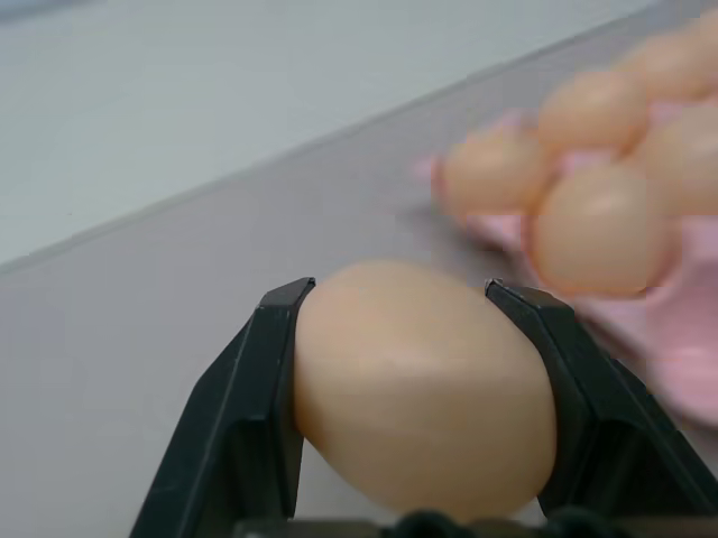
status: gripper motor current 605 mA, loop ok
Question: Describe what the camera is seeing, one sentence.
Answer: A black two-jaw gripper holds a light brown egg above a grey surface, with more eggs in a pink tray off to the right.

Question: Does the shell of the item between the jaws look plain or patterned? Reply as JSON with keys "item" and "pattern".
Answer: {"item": "egg", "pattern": "plain"}

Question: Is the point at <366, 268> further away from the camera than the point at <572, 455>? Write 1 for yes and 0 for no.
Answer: 1

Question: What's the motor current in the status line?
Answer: 605 mA

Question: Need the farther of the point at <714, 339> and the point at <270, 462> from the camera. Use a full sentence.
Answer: Of the point at <714, 339> and the point at <270, 462>, the more remote from the camera is the point at <714, 339>.

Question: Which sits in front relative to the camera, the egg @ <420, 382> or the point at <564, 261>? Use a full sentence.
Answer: In this photo, of the egg @ <420, 382> and the point at <564, 261>, the one closer to the camera is the egg @ <420, 382>.

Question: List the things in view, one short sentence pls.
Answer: Black gripper jaws, several brown eggs, a pink egg tray and a grey surface.

